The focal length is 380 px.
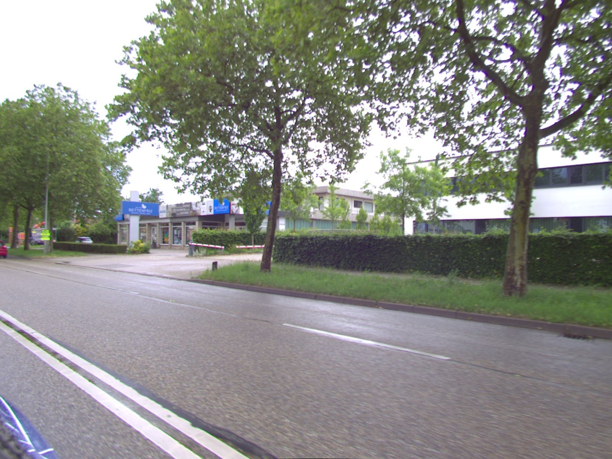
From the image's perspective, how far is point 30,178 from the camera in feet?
105

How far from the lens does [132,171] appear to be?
1563 inches

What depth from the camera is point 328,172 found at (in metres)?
16.6

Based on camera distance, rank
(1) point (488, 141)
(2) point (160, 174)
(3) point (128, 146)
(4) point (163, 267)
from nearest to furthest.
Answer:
(3) point (128, 146), (1) point (488, 141), (2) point (160, 174), (4) point (163, 267)

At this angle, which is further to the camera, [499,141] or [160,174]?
[160,174]

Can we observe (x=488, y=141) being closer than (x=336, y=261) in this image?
Yes

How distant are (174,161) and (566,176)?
24462 millimetres

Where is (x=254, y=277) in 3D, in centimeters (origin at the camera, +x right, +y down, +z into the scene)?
(-181, 163, 1340)

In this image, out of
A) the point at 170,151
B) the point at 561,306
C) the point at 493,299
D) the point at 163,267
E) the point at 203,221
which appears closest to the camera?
the point at 561,306

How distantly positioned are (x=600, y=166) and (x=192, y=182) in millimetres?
24601

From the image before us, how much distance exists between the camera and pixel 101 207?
34865 mm

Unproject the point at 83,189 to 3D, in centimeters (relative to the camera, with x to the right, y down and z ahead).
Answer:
(-1882, -327, 3296)

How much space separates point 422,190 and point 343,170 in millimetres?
7305

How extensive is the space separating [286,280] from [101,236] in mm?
60818

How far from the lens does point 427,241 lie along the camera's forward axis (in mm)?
15046

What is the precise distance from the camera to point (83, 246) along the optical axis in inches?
1609

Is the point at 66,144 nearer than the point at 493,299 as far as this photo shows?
No

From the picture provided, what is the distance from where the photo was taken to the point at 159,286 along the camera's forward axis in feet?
43.3

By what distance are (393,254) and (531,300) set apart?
772 cm

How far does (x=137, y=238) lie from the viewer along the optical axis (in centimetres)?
3715

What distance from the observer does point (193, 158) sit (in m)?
15.6

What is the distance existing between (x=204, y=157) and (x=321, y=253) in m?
7.03

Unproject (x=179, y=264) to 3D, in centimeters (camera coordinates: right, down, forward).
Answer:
(-746, 203, 2275)
